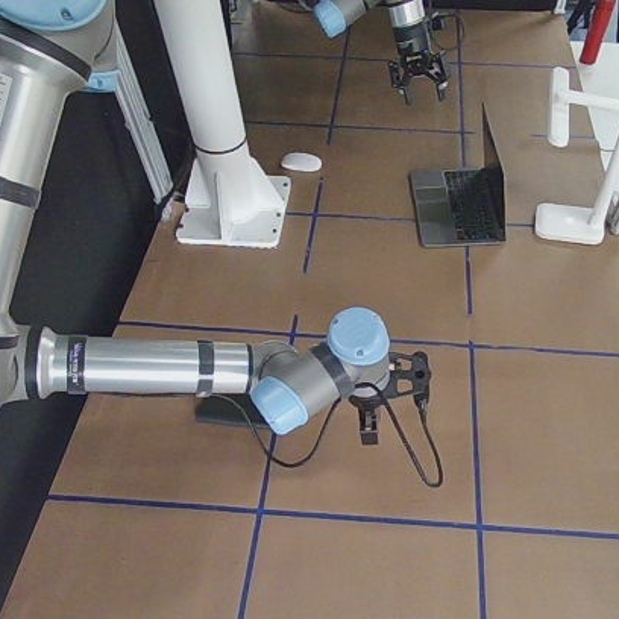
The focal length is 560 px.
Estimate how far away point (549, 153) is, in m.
1.634
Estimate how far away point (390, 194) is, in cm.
152.5
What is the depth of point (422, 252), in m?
1.400
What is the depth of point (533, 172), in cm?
158.5
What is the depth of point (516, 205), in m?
1.506
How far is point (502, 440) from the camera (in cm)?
110.4
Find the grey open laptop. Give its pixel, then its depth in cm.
(468, 205), 149.5 cm
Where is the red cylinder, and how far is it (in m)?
(595, 40), 2.060 m
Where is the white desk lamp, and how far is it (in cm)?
(559, 223), 143.4 cm
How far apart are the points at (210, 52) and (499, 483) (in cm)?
100.5
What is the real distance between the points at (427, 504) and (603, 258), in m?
0.789
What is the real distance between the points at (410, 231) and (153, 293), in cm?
64.8
